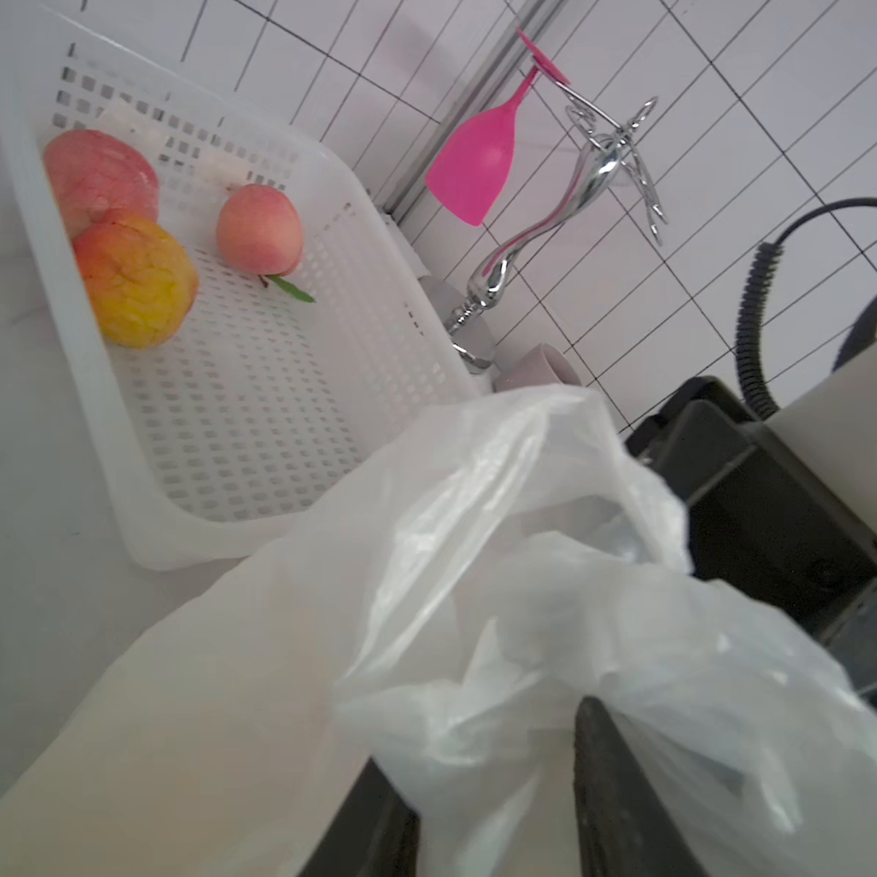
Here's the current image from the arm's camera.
the round pink peach at (x=259, y=224) side relative to gripper (left/right):
left
the white basket at (x=234, y=418) side relative to gripper (left/right):
left
remaining gripper advance to the white basket at (x=234, y=418):
0.250 meters
the round pink peach at (x=259, y=224) camera range:
0.401 meters
